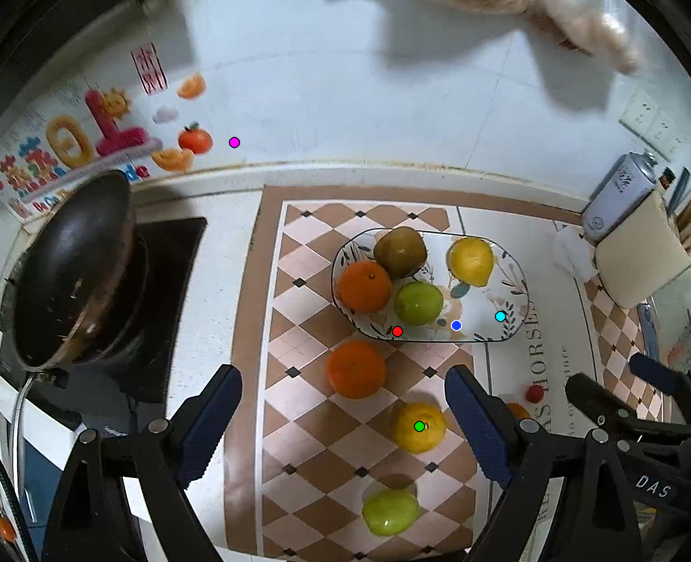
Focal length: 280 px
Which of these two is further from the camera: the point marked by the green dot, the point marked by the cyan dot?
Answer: The point marked by the cyan dot.
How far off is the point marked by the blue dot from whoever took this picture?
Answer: 34.5 centimetres.
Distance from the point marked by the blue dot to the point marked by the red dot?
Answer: 8.2 centimetres.
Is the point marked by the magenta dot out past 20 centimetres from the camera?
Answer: Yes.
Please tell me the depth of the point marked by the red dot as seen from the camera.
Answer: 33.6 centimetres.
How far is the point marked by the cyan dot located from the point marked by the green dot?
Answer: 19.8 centimetres.
